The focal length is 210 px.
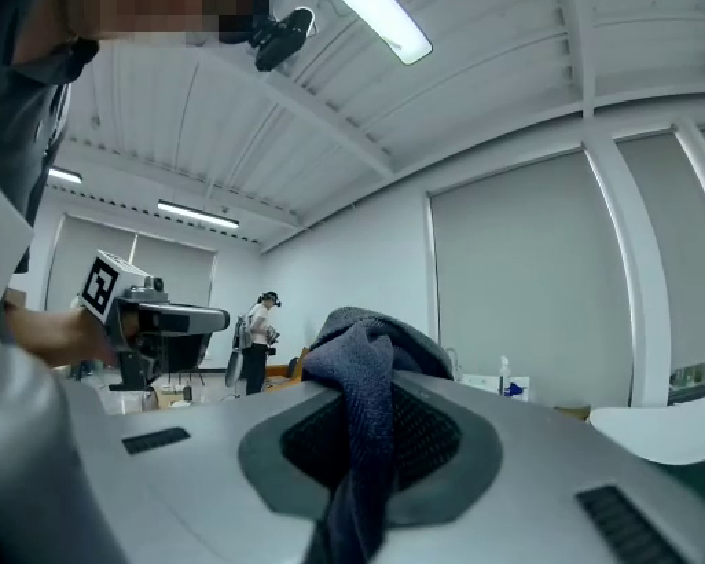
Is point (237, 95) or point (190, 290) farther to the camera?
point (190, 290)

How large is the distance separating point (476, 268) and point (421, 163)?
118.7cm

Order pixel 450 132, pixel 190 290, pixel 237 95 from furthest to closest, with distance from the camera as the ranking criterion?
pixel 190 290 → pixel 450 132 → pixel 237 95

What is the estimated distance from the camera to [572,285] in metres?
1.046

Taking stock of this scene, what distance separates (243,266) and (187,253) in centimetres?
120.0

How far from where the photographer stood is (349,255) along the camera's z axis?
2675mm

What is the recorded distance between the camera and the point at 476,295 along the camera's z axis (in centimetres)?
161.3

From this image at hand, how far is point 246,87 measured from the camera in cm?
122.0

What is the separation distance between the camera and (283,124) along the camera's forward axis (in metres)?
1.641

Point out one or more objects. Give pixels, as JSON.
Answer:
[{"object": "cloth", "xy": [360, 462]}]

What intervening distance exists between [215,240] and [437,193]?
4337 mm

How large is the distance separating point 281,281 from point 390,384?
4101 millimetres

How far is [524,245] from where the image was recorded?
4.394 ft

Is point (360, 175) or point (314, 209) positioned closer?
point (360, 175)

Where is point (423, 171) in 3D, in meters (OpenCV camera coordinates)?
(0.773, -1.225, 2.011)

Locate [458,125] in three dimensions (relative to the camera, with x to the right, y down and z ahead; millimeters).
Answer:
(953, -1449, 1458)

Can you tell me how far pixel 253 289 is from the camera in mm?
4410

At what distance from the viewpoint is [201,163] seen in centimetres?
214.2
